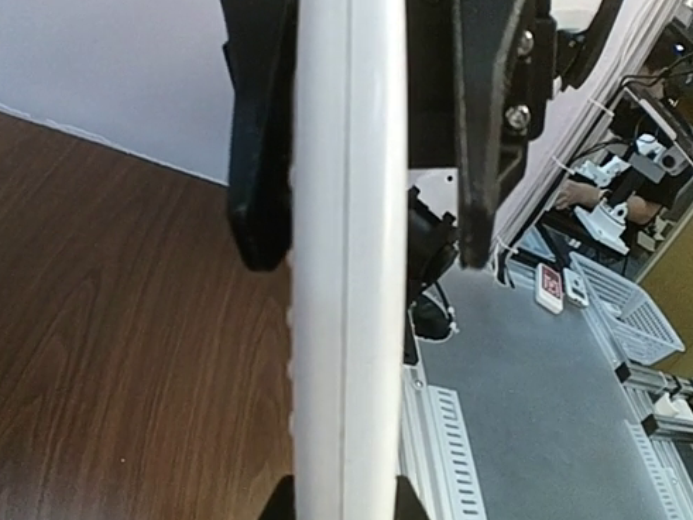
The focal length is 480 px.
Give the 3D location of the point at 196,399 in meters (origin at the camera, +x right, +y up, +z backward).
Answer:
(-0.125, -0.117, -0.375)

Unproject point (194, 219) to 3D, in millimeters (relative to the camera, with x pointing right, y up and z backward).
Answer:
(-185, 49, -557)

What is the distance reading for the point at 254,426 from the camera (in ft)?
1.247

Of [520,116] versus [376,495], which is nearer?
[376,495]

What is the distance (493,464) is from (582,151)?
0.500 metres

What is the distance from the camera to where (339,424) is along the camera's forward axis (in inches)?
2.58

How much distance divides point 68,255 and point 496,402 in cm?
50.0

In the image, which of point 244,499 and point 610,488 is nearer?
point 244,499

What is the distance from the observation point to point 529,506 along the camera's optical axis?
1.389 ft

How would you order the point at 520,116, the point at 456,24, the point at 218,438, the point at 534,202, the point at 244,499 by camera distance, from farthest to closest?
the point at 534,202 → the point at 218,438 → the point at 244,499 → the point at 520,116 → the point at 456,24

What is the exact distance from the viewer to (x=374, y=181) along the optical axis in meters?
0.064

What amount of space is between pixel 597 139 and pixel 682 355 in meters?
2.270

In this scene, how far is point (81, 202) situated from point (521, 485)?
1.896 ft

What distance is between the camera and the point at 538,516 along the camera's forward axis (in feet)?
1.368

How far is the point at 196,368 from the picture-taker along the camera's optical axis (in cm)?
39.9

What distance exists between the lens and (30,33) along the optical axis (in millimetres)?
542

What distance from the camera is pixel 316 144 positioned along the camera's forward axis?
64mm

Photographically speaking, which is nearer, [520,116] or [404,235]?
[404,235]

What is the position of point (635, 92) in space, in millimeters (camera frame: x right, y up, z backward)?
(432, 246, -589)

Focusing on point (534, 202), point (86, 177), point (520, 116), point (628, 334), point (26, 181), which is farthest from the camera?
point (628, 334)

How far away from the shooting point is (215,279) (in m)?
0.496

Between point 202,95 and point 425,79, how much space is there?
1.875ft

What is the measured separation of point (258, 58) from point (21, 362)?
35.1 cm
